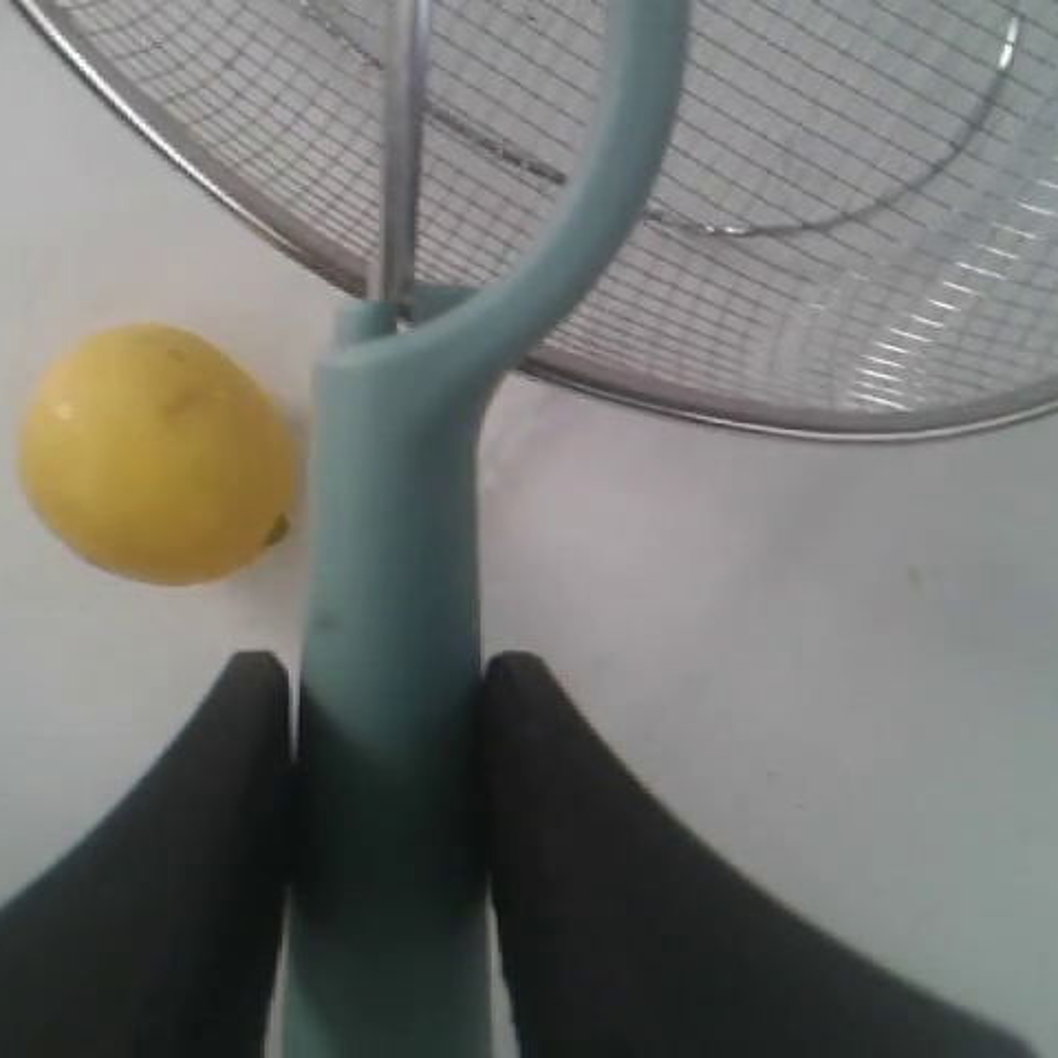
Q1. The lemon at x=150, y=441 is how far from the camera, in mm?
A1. 235 mm.

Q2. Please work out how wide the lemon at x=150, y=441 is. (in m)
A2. 0.063 m.

